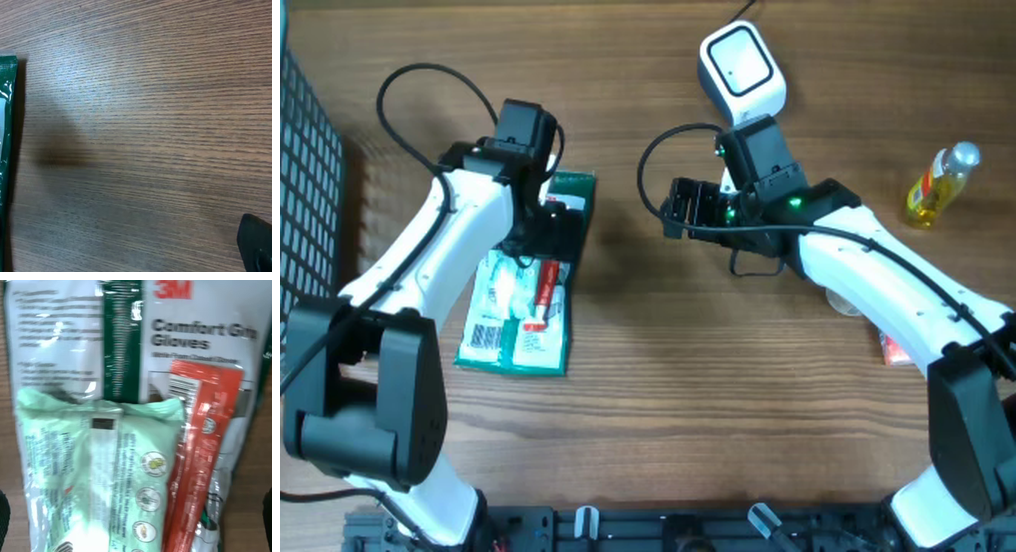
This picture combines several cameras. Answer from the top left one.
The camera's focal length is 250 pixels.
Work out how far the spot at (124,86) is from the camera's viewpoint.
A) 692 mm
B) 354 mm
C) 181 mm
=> C
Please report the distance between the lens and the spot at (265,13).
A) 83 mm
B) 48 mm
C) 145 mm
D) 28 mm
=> C
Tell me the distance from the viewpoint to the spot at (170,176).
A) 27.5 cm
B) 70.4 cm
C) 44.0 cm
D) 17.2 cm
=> D
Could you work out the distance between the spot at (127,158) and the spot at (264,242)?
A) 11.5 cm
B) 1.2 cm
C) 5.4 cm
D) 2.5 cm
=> A
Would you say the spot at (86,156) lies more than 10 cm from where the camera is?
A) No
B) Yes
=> B
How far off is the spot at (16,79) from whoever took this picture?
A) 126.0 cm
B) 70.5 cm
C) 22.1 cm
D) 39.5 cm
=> C
